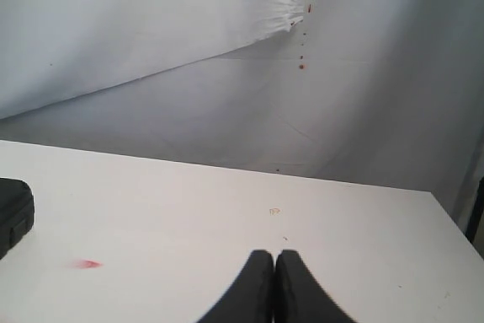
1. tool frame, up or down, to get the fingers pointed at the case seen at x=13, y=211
down
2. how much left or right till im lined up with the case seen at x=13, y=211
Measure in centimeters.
26.5 centimeters left
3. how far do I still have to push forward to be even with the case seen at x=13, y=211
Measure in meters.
around 0.305 meters
